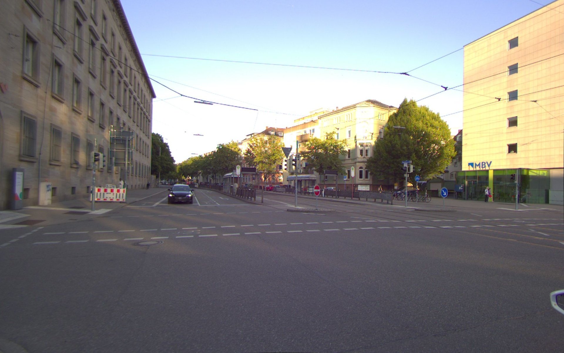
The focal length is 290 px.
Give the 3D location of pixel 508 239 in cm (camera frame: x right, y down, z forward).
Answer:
(625, 163, 805)

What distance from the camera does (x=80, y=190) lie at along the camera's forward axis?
2353 centimetres

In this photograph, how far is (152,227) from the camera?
9.71 m

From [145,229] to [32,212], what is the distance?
7201 millimetres

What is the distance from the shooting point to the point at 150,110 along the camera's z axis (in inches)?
2554

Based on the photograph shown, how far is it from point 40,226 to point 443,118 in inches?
1994

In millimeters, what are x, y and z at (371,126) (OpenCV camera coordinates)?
(16363, -9346, 54101)

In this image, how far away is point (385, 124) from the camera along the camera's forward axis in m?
47.9

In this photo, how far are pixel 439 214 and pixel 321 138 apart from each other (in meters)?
38.6

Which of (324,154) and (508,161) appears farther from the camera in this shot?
(324,154)

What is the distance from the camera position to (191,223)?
1088cm

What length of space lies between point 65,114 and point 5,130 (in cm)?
738

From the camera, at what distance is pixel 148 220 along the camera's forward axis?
38.5 ft

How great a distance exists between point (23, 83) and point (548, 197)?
4815cm

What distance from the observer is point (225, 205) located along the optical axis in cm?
1879

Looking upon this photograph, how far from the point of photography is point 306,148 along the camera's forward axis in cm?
6620

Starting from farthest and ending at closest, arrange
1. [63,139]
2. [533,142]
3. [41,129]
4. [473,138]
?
[473,138], [533,142], [63,139], [41,129]

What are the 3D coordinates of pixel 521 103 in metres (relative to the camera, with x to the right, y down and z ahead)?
(29.91, -9.11, 36.44)

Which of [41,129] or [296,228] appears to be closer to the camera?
[296,228]

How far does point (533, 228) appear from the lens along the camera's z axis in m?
10.6

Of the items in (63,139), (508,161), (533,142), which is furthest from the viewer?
(508,161)

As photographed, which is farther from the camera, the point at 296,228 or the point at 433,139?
the point at 433,139

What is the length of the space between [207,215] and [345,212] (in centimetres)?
685
